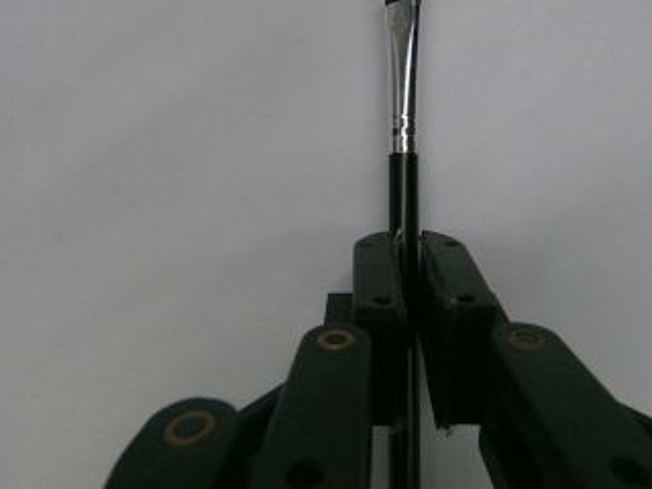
### Estimate the distance from the camera to the point at (31,82). Give it in cm. Just the number.
13.0

### Can you tell how far the point at (298,37) is from the camera? Give it in cm. Just the number.
12.3

### please estimate depth for the point at (636,39)
Give it in cm. Just the number.
11.2

### What's the range from the camera to the point at (56,25)? Give it in cm. Just the number.
13.1

### Calculate the distance from the point at (249,192) to the point at (298,37). Give it in cm. Just the number.
4.5

### Is the point at (15,414) less than 8 centimeters away from where the picture was taken? Answer yes or no.
no

